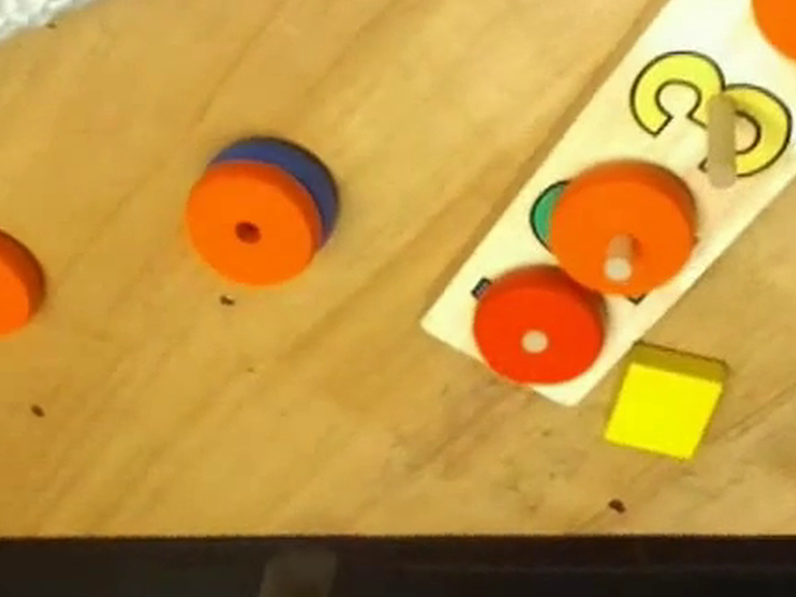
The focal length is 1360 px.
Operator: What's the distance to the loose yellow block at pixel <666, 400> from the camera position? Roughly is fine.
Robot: About 402 mm
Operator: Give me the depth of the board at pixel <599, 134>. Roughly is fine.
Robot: About 341 mm
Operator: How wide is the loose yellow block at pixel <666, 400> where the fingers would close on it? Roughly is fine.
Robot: About 29 mm
